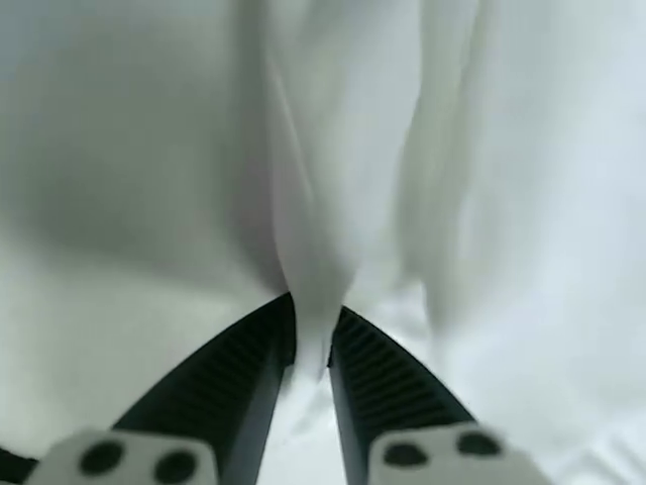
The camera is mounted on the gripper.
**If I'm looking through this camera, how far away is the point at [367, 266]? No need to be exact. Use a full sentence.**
Measured from the camera, the point at [367, 266] is 12 cm away.

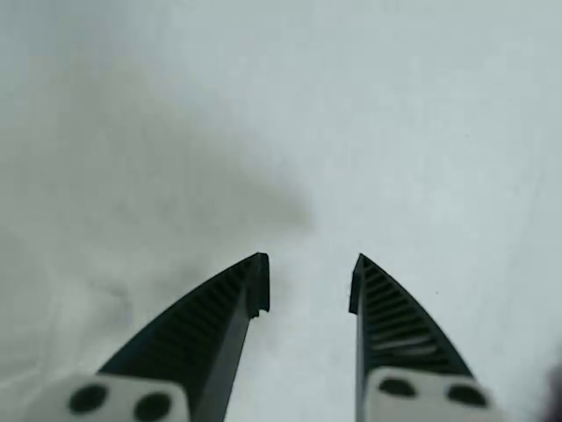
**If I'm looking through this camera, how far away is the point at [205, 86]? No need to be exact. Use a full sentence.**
Measured from the camera, the point at [205, 86] is 14 cm away.

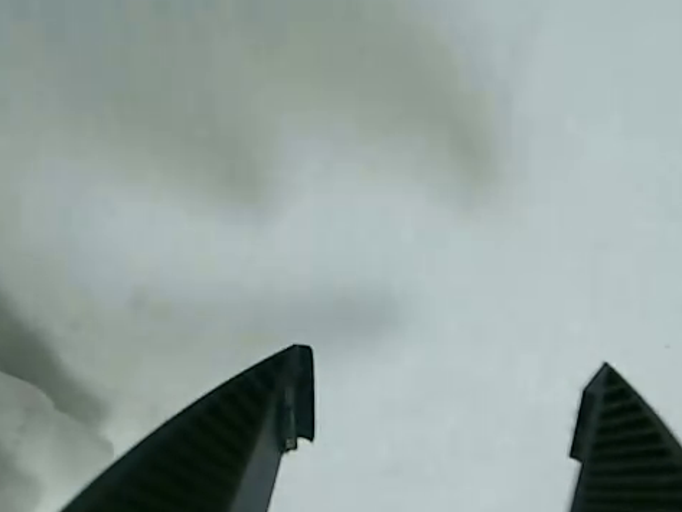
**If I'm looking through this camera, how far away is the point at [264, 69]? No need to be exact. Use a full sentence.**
Measured from the camera, the point at [264, 69] is 14 cm away.

